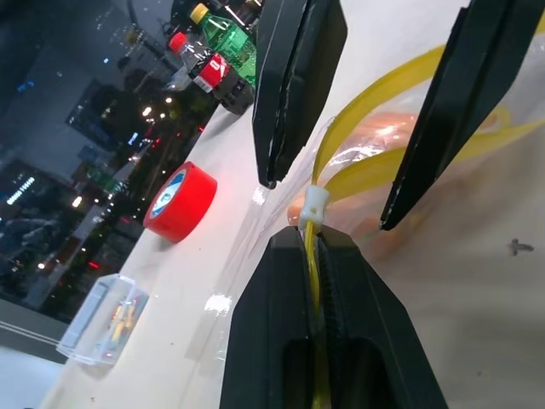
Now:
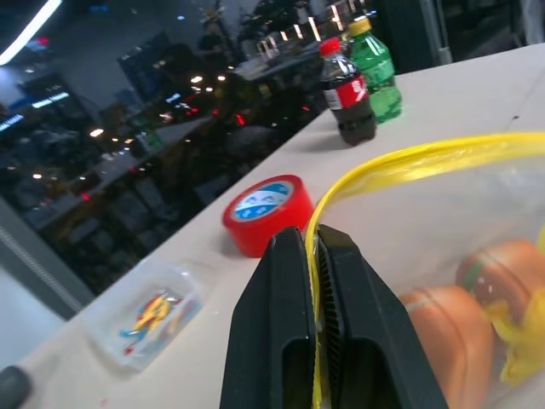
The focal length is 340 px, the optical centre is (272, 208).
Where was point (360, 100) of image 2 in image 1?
[224, 75]
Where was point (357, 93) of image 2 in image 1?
[218, 70]
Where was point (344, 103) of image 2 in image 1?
[212, 83]
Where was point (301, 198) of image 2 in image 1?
[195, 178]
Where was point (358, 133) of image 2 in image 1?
[239, 102]
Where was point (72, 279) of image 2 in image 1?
hidden
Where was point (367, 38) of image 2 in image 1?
[210, 19]
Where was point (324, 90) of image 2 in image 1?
[193, 80]
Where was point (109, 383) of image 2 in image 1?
[95, 385]
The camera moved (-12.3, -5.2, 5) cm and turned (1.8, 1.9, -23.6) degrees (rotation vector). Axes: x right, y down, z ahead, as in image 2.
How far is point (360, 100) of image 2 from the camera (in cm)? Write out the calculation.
Same point in image 1: (224, 75)
Lens distortion: small
Corrected for the turn = (224, 75) rotated by (-1.8, -1.9, 23.6) degrees = (268, 76)
Shift in x = 268 - 360 = -92 px
Pixels from centre = 268 - 272 = -4 px
Depth = (focal length * move right - pixels from centre * move ahead) / shift = (340 * (-12.3) - (-4) * 5) / (-92) = (-4182 - (-20)) / (-92) = -4162 / (-92) = 45.2 cm
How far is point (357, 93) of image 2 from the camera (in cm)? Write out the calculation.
Same point in image 1: (218, 70)
Lens distortion: small
Corrected for the turn = (218, 70) rotated by (-1.8, -1.9, 23.6) degrees = (265, 69)
Shift in x = 265 - 357 = -92 px
Pixels from centre = 265 - 272 = -7 px
Depth = (focal length * move right - pixels from centre * move ahead) / shift = (340 * (-12.3) - (-7) * 5) / (-92) = (-4182 - (-35)) / (-92) = -4147 / (-92) = 45.1 cm
